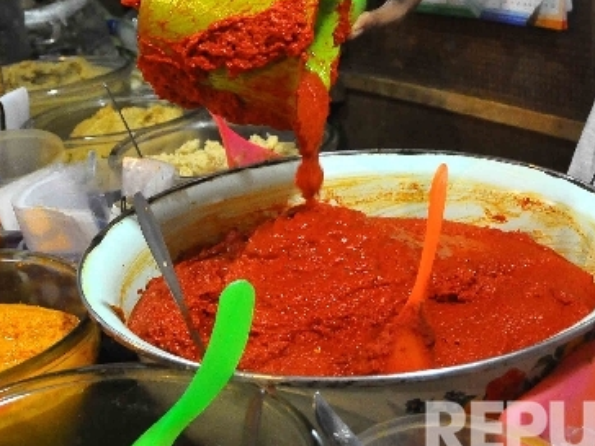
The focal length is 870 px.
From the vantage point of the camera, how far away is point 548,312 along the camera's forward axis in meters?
1.09

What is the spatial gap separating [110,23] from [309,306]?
2235mm

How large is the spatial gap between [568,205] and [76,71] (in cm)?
166

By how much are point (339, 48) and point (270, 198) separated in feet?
0.99

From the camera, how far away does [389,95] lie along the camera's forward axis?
306cm

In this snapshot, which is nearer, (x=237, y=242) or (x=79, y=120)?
(x=237, y=242)

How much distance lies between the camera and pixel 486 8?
102 inches

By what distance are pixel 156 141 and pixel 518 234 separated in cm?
95

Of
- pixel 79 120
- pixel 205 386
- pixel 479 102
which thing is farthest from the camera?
pixel 479 102

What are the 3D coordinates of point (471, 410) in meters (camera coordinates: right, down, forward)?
(0.17, 0.19, 0.87)

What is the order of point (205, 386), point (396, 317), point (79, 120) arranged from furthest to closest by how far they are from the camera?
point (79, 120)
point (396, 317)
point (205, 386)

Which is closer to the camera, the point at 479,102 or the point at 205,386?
the point at 205,386

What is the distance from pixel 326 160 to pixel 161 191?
274 mm

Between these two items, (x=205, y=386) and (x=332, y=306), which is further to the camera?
(x=332, y=306)

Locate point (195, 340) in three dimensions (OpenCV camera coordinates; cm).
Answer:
(-12, 14, 102)

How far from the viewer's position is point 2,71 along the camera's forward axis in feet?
7.95

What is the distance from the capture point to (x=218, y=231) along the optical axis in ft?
4.62

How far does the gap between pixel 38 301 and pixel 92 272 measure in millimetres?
216

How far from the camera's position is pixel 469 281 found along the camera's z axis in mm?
1162

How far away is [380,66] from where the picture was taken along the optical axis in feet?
10.2

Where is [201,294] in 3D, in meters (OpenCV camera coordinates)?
(-0.13, 0.09, 1.16)

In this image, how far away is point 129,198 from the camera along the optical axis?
1.46 m

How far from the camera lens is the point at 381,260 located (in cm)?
118
